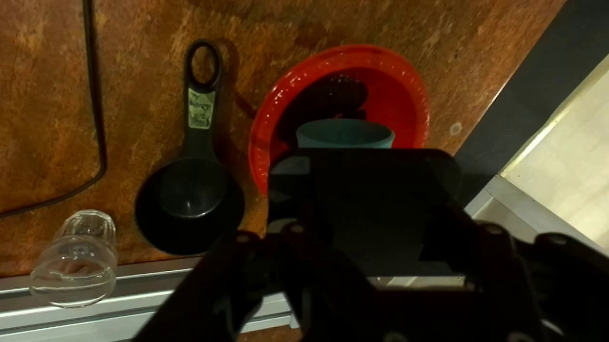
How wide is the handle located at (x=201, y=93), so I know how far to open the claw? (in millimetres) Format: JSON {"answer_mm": 21}
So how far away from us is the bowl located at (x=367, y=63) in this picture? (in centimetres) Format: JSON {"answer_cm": 24}
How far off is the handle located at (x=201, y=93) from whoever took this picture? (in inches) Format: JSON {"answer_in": 9}
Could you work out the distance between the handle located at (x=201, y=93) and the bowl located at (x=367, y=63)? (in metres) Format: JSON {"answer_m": 0.11}
